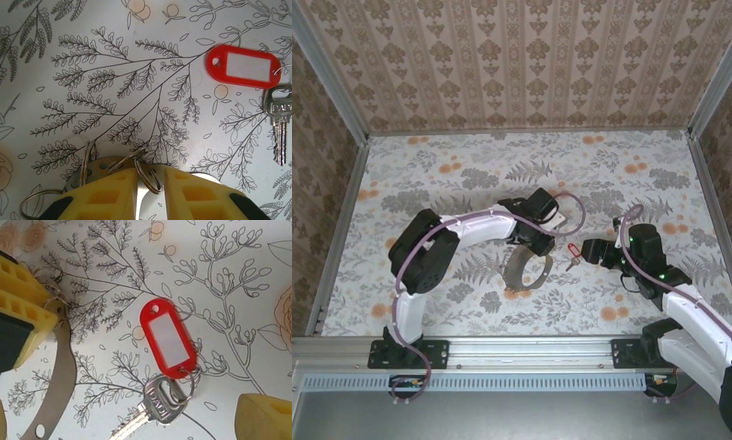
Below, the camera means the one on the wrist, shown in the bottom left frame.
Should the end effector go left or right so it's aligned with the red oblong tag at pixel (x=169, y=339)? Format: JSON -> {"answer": "right"}
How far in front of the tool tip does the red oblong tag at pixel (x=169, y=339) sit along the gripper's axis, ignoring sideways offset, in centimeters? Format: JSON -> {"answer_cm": 9}
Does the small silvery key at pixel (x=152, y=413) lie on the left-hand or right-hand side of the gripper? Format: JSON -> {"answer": "right"}
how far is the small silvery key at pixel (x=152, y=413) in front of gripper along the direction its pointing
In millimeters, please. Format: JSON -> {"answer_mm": 68}
